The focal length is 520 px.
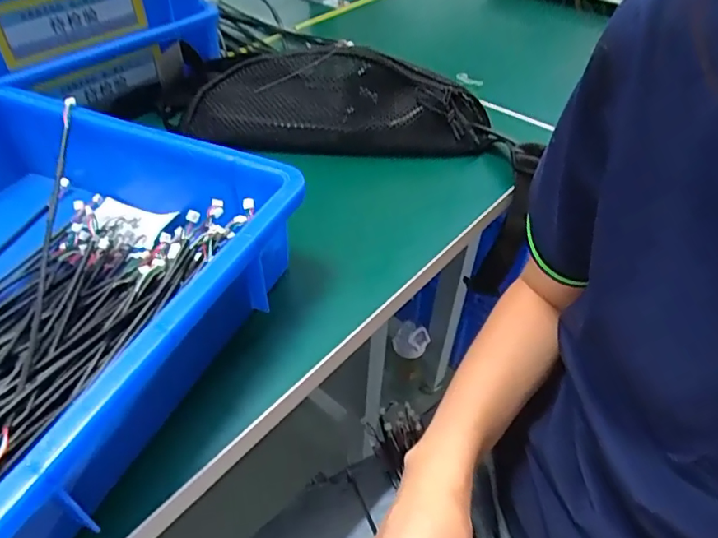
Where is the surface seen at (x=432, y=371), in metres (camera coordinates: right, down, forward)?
(0.150, 0.209, 1.052)

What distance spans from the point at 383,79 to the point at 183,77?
0.692ft

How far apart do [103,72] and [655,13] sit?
0.453m

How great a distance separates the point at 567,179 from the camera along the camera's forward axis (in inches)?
12.69

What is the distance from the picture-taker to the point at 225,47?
2.136 feet

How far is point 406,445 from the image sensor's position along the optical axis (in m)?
0.464

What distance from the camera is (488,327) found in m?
0.412

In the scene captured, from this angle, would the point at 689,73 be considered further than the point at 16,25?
No

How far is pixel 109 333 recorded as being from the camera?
11.24 inches

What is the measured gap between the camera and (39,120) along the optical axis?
417 millimetres

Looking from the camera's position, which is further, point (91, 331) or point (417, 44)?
point (417, 44)

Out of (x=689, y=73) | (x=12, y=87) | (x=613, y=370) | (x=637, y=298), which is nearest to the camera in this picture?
(x=689, y=73)

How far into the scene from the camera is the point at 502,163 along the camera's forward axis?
0.478 metres

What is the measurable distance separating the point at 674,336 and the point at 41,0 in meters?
0.529

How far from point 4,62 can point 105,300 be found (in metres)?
0.261

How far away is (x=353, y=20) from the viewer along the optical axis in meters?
0.835

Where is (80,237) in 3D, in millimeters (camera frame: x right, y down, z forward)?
(-205, -23, 381)

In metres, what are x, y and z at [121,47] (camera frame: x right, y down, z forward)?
(-0.222, -0.208, 0.483)

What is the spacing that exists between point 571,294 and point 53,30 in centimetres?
48.5

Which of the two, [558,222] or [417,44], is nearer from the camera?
[558,222]

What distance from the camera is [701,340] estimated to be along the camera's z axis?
257 millimetres

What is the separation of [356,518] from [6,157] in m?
0.417

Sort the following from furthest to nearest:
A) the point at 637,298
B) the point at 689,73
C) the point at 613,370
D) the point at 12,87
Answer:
the point at 12,87 > the point at 613,370 > the point at 637,298 > the point at 689,73
